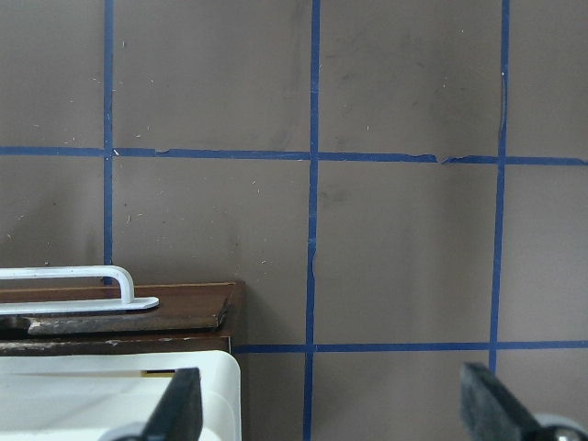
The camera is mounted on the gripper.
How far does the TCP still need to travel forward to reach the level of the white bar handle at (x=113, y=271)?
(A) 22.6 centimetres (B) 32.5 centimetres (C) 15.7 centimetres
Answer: (A) 22.6 centimetres
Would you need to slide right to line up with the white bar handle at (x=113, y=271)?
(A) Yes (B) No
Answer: (B) No
